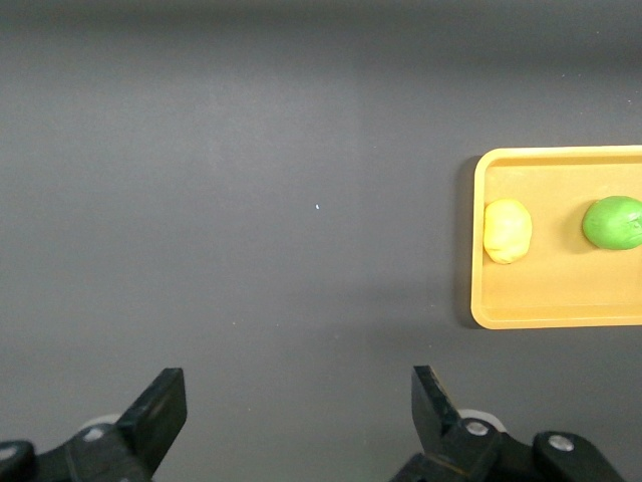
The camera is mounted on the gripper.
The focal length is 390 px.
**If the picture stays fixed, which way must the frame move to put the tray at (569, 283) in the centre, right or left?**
Right.

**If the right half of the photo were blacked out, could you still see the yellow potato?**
No.

